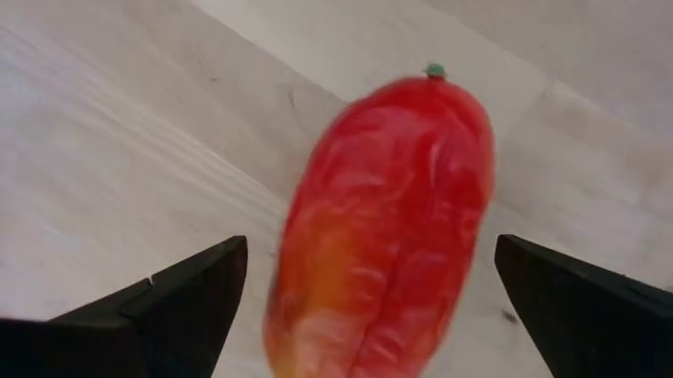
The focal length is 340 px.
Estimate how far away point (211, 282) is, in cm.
8.2
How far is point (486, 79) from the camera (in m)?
0.127
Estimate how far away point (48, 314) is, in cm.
18.6
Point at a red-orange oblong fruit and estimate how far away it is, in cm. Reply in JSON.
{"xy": [384, 225], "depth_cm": 8.2}
